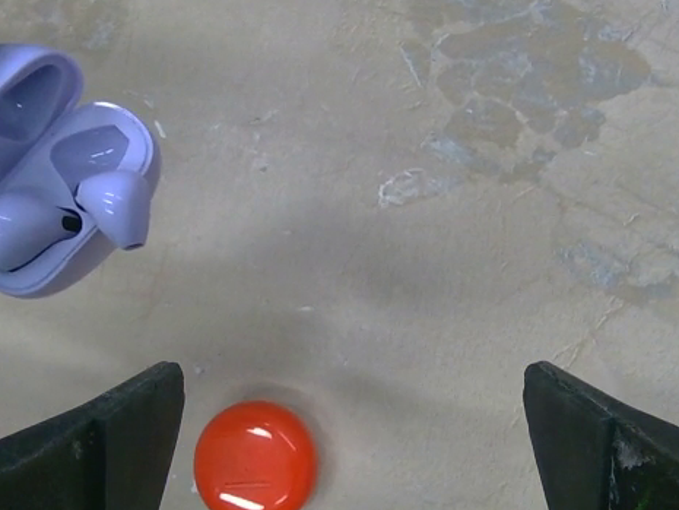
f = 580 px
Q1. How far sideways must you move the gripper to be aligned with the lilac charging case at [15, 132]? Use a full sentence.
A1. Lining my fingers up with the lilac charging case at [15, 132] takes a sideways move of 7.0 centimeters left.

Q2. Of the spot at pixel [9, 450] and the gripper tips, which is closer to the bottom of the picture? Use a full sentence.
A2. The spot at pixel [9, 450] is closer to the bottom edge than the gripper tips.

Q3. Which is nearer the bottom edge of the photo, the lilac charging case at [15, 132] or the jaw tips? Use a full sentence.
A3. The jaw tips are nearer the bottom of the photo than the lilac charging case at [15, 132].

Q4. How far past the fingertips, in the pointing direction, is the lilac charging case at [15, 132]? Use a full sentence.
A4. The lilac charging case at [15, 132] lies ahead of the gripper tips, along the gripper axis, by 2.3 centimeters.

